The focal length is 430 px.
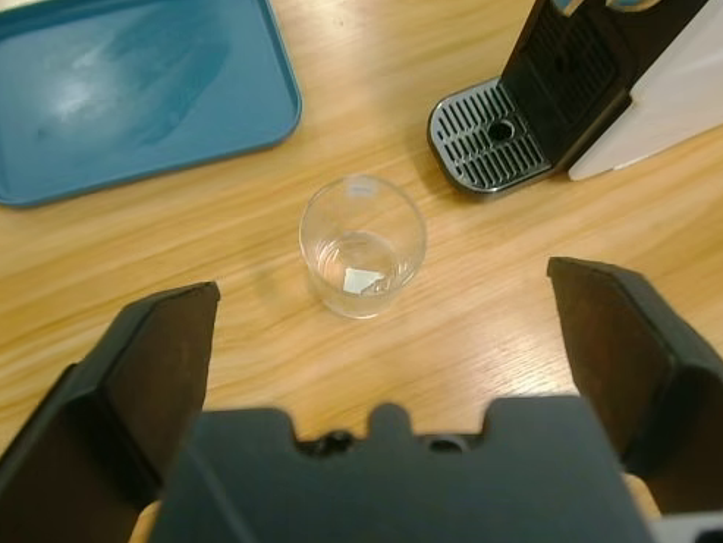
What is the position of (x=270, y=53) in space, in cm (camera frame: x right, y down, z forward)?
(-7.2, -17.3, 37.1)

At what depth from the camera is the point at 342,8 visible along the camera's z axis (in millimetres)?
389

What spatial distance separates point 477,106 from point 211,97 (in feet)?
0.669

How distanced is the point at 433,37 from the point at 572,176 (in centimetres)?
16.7

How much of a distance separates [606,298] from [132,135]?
13.91 inches

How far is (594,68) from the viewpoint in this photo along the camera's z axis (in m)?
0.261

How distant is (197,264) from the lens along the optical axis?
31.8cm

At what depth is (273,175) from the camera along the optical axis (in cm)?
34.2

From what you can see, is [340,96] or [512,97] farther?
[340,96]

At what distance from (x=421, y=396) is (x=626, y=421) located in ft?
0.746

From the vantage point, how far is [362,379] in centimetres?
30.1

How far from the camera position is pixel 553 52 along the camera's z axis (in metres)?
0.285

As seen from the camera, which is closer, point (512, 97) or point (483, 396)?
point (483, 396)

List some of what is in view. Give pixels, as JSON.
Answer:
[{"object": "glass", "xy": [362, 245]}]

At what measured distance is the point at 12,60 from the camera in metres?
0.357

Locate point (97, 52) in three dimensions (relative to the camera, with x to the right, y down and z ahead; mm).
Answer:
(-205, -170, 363)

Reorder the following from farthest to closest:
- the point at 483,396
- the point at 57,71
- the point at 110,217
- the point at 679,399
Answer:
the point at 57,71 > the point at 110,217 > the point at 483,396 > the point at 679,399

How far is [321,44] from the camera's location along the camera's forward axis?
0.378 meters
